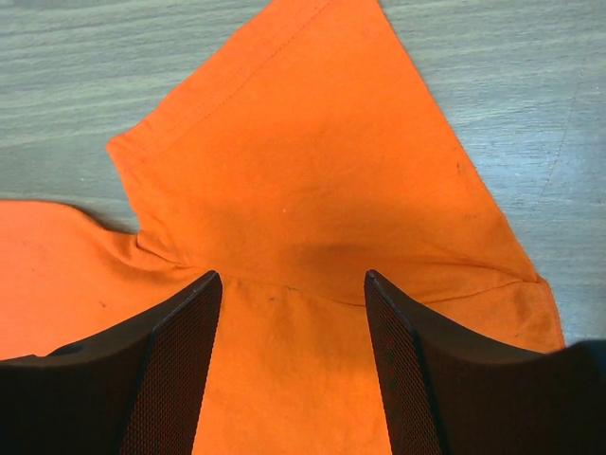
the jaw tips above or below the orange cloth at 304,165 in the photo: below
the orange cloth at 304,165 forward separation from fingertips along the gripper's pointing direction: 67 mm
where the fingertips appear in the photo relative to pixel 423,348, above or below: above
